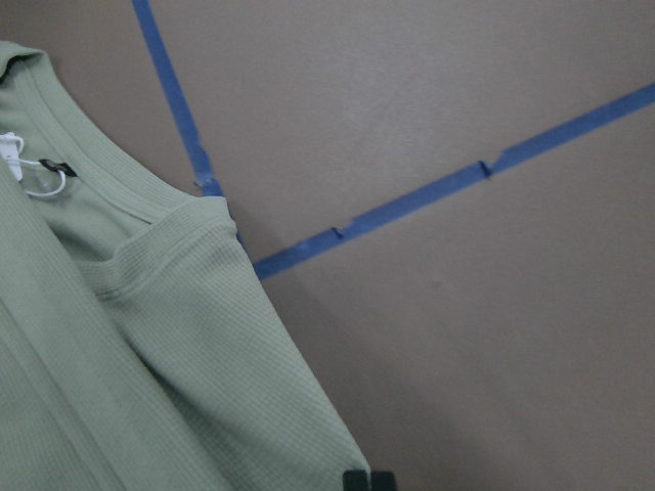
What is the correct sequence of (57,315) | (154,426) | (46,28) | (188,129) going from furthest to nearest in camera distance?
(46,28) > (188,129) > (57,315) > (154,426)

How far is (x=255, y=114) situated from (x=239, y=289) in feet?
0.35

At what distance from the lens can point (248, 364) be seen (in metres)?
0.19

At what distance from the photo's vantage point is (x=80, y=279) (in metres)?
0.21

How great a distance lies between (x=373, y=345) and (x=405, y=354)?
1.4 cm

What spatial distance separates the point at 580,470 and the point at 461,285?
0.08 m

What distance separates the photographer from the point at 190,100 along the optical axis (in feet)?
0.89

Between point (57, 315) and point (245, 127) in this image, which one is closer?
point (57, 315)

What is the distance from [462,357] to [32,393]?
0.614 feet

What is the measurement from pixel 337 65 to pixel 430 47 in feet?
0.17

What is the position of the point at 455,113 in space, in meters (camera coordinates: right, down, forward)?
(0.065, -0.067, 0.243)

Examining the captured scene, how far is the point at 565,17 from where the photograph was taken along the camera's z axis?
25.7 centimetres

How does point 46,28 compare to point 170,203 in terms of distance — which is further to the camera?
point 46,28

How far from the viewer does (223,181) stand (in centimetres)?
24.6

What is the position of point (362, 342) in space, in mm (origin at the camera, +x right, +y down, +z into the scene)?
(15, 43, 206)

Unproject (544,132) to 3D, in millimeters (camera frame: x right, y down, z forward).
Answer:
(106, -55, 233)

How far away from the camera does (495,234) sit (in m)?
0.22

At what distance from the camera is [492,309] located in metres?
0.20

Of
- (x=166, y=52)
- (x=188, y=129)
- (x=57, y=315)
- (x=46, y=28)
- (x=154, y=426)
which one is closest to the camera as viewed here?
(x=154, y=426)

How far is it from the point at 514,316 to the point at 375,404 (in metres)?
0.07

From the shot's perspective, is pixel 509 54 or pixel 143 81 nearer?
pixel 509 54

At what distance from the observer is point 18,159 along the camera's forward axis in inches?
10.48

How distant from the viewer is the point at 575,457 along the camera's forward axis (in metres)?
0.18
